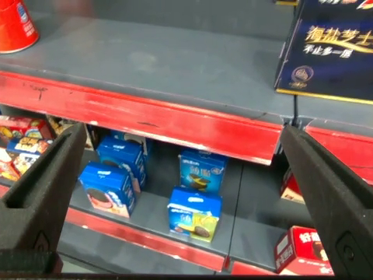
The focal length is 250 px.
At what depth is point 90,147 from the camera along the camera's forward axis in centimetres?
71.1

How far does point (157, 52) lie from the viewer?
12.11 inches

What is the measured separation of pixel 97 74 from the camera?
0.279 m

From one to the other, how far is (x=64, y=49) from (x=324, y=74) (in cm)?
28.9

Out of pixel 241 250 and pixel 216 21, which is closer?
pixel 216 21

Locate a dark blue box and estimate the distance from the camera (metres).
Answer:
(355, 51), 0.212 metres

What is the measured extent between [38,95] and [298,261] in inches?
18.93

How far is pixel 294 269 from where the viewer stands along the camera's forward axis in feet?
1.581

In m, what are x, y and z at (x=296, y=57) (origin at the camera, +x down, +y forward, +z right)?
(-0.070, 0.227, 0.093)

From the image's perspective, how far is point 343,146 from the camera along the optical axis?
22.9 cm

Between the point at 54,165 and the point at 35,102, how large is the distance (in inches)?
9.78

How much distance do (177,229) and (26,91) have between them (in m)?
0.396

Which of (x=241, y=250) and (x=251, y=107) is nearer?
(x=251, y=107)

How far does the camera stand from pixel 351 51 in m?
0.213

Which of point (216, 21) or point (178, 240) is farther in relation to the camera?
point (178, 240)

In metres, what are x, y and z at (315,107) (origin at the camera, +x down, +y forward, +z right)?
(-0.030, 0.239, 0.114)

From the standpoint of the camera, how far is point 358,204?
8.5 cm

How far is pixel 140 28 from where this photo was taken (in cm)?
34.7
